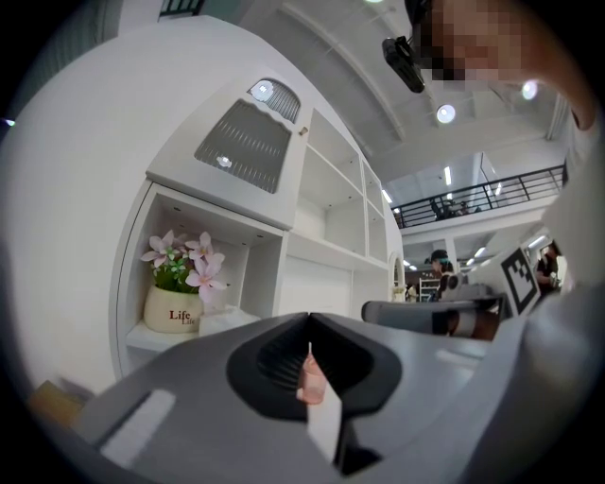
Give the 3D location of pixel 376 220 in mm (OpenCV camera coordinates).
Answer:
(464, -137, 865)

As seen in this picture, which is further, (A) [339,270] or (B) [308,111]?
(A) [339,270]

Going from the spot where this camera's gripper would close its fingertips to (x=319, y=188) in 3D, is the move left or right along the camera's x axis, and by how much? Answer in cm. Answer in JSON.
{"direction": "right", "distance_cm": 5.6}

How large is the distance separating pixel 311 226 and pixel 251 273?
41.8 cm

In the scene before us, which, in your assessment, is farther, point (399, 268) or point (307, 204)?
point (399, 268)

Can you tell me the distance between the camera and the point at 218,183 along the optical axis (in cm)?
21.9

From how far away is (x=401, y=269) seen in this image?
176.3cm

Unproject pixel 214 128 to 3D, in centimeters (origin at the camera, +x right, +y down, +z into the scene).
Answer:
(-19.0, -23.8, 21.9)

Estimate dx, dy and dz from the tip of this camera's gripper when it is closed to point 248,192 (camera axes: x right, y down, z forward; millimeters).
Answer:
(-118, -149, 145)

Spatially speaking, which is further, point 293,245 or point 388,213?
point 388,213

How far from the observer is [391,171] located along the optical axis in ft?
14.028

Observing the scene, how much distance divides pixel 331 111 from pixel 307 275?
1766 mm

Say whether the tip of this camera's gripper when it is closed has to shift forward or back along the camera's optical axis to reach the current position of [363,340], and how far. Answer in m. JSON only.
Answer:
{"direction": "back", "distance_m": 0.054}

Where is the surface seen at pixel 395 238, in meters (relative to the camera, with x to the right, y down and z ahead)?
(1.328, -0.045, 1.893)

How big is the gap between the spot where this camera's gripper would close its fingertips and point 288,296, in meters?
0.505

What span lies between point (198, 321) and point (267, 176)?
33.8cm

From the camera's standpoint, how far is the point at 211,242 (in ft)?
1.317

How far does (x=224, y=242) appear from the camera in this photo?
42.7 cm

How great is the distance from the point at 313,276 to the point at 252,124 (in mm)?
637

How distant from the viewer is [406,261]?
5168 millimetres

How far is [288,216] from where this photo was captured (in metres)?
0.313

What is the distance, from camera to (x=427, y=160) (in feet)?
11.066

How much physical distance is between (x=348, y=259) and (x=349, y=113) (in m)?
5.574

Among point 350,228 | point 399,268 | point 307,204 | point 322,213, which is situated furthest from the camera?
point 399,268

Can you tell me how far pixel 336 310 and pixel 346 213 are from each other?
21.49 inches

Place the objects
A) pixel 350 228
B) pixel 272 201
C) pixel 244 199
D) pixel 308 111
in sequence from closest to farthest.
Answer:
1. pixel 244 199
2. pixel 272 201
3. pixel 308 111
4. pixel 350 228

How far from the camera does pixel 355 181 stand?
2.361 ft
